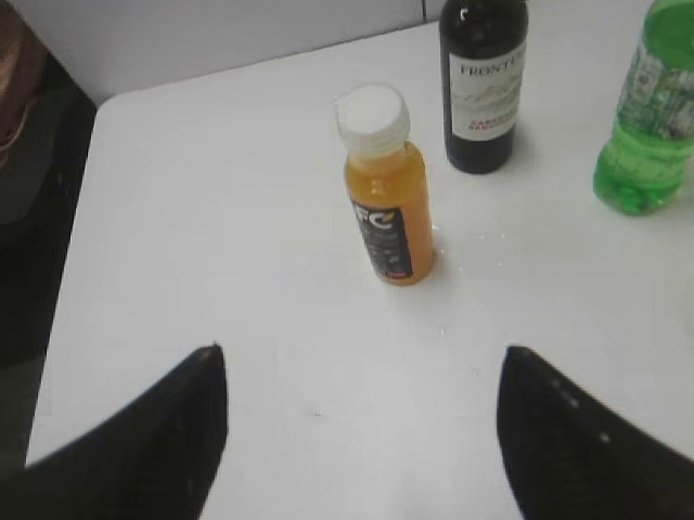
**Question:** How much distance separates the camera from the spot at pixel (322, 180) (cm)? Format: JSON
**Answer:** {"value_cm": 51}

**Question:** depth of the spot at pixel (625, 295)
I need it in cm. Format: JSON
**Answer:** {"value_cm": 40}

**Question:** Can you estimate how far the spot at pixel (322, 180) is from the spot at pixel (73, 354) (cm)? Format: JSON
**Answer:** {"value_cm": 26}

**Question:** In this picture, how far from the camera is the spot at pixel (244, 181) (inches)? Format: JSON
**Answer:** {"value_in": 21}

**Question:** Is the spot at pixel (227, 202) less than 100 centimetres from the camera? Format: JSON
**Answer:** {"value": true}

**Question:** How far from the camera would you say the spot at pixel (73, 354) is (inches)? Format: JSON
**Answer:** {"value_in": 18}

